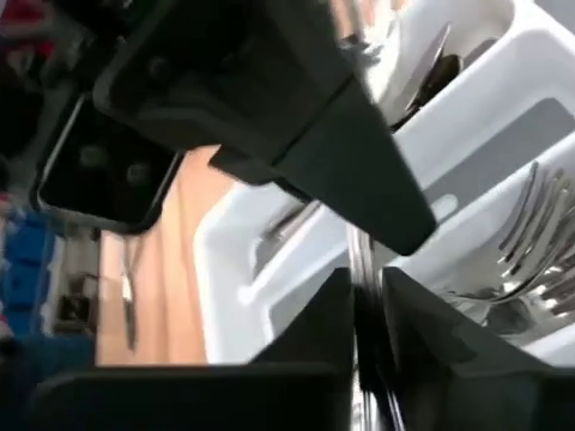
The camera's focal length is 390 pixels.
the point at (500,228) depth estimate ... 0.161m
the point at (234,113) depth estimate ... 0.098m
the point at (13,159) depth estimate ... 0.126m
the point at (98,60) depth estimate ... 0.109m
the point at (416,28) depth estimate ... 0.212m
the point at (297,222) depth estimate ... 0.287m
